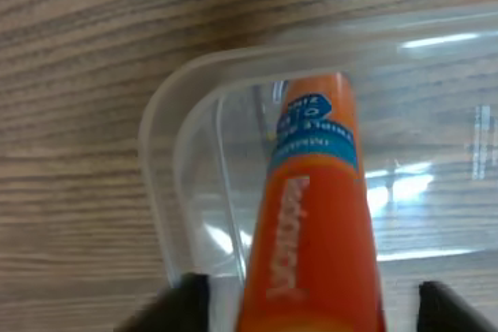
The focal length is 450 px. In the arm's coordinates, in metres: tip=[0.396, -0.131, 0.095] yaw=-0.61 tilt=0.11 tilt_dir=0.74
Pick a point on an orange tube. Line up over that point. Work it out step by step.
Orange tube: pixel (310, 211)
Where the gripper would land: (303, 138)
Offset right in the picture ≈ 0.001 m
Offset up in the picture ≈ 0.021 m, ignoring height (the point only appears below the landing spot because of the viewpoint)
Picture right, in the arm's axes = (cos(yaw), sin(yaw)) = (cos(-0.61), sin(-0.61)) = (0.820, -0.573)
Picture up, in the arm's axes = (-sin(yaw), cos(yaw)) = (0.573, 0.820)
Move = offset right * picture right + offset up * picture up = 0.001 * (0.820, -0.573) + 0.021 * (0.573, 0.820) = (0.013, 0.017) m
New position = tip + move = (0.396, -0.131) + (0.013, 0.017) = (0.409, -0.114) m
Distance to move = sqrt(0.013^2 + 0.017^2) = 0.021 m
Lined up already (within 0.02 m)? 0.021 >= 0.02, so no
